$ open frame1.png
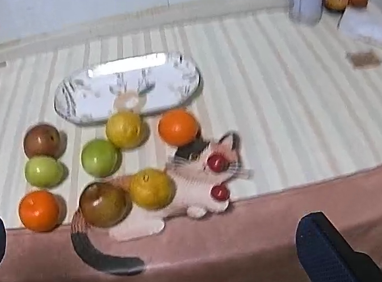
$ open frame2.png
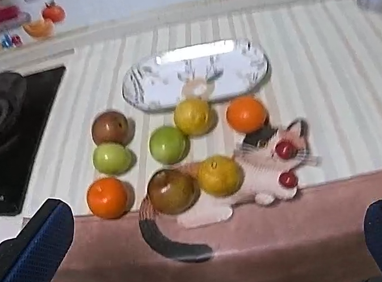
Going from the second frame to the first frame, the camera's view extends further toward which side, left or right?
right
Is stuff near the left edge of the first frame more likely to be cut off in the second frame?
no
